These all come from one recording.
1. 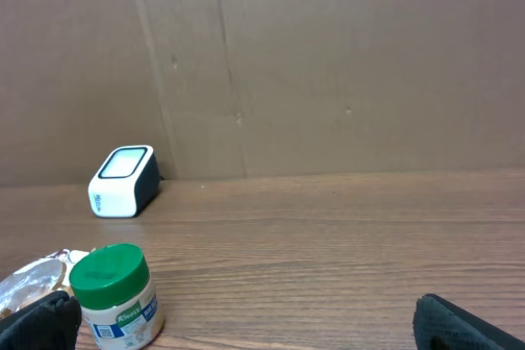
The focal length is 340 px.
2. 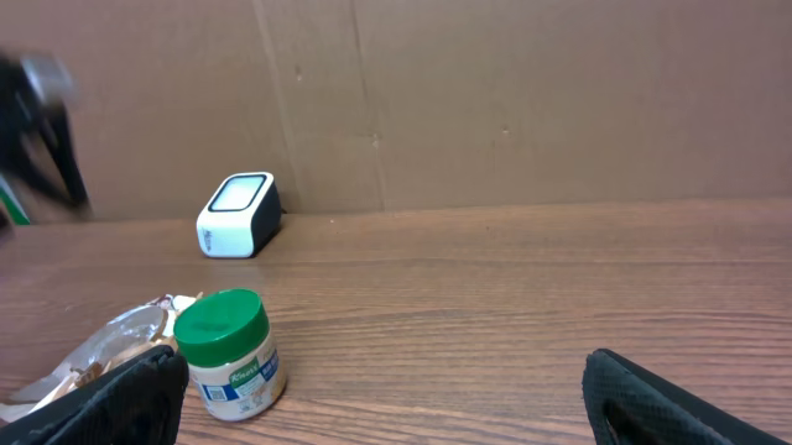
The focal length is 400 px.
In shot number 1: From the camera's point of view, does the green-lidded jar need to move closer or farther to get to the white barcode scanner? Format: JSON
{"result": "farther"}
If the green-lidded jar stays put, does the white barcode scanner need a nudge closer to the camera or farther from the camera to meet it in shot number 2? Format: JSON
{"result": "closer"}
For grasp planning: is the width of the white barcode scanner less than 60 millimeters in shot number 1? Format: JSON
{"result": false}
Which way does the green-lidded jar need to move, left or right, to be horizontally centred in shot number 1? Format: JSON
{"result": "right"}
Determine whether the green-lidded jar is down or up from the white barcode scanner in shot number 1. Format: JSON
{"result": "down"}
